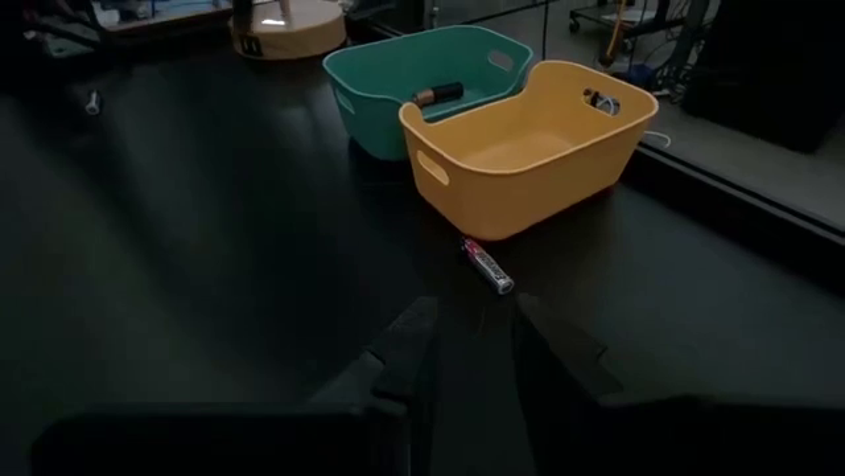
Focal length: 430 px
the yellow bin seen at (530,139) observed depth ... 35 centimeters
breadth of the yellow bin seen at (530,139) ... 16 centimeters
